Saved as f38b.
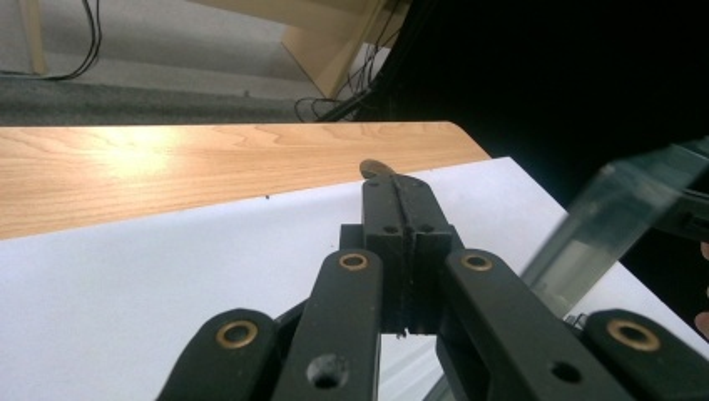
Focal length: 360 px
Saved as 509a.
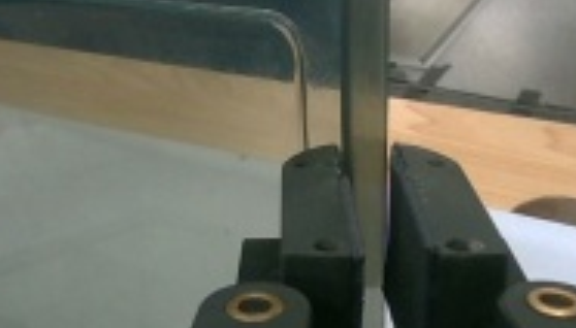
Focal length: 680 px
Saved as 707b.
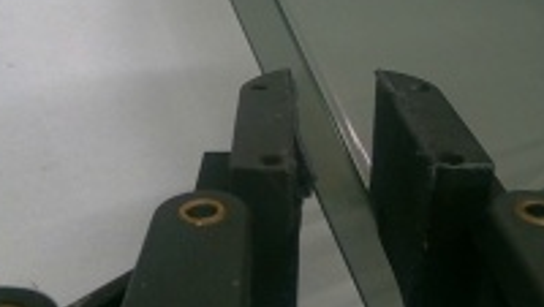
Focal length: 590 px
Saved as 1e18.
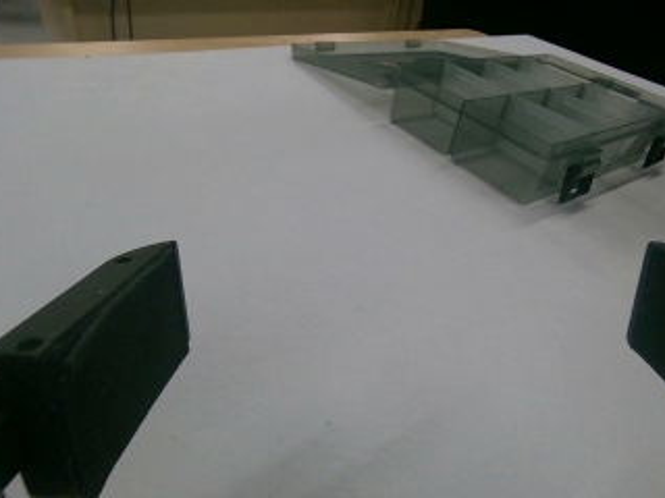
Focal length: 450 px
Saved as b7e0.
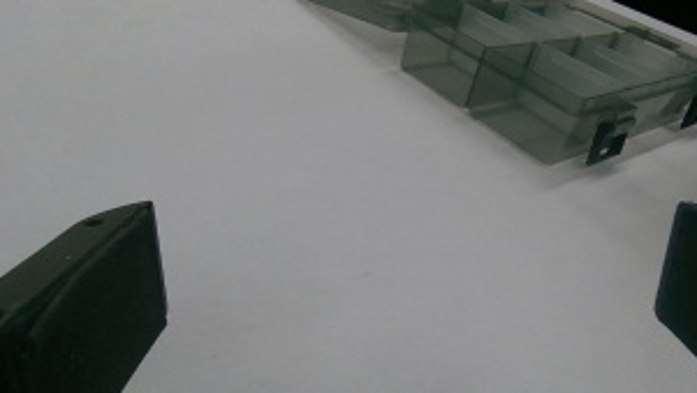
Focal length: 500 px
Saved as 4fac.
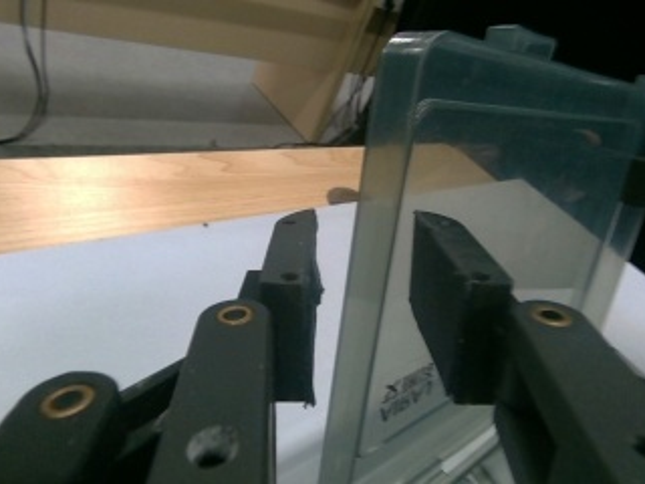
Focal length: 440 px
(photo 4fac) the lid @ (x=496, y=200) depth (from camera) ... 0.154 meters.
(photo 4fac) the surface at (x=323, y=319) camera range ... 0.237 meters.
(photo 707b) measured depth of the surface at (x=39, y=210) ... 0.107 meters.
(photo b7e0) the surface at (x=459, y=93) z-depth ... 0.303 meters.
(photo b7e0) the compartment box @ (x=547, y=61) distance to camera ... 0.299 meters.
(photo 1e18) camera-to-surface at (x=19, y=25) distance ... 2.343 meters.
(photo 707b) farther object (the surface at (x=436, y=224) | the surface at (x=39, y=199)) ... The surface at (x=39, y=199).
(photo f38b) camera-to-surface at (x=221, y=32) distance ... 1.875 meters.
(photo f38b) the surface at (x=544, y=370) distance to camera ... 0.047 meters.
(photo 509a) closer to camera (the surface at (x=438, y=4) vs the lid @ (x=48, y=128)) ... The lid @ (x=48, y=128).
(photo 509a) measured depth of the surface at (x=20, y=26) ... 0.135 meters.
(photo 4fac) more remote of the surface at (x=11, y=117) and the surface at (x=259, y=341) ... The surface at (x=11, y=117).
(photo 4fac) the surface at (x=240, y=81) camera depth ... 2.144 meters.
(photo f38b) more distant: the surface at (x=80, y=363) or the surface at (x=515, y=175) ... The surface at (x=515, y=175).
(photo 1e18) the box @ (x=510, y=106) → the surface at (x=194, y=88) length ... 0.225 meters.
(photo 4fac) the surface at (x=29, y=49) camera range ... 1.170 meters.
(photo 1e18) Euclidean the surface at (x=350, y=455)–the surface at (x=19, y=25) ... 2.955 meters.
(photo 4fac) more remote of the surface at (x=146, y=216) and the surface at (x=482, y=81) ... The surface at (x=146, y=216).
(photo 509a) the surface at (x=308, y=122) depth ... 0.101 meters.
